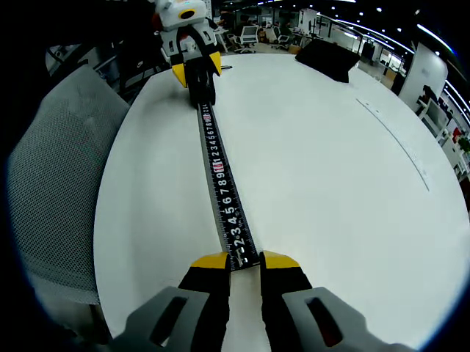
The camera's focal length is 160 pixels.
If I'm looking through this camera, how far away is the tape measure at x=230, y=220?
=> 12.9 centimeters
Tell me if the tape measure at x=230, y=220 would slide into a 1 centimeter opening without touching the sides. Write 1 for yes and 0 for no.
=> 0
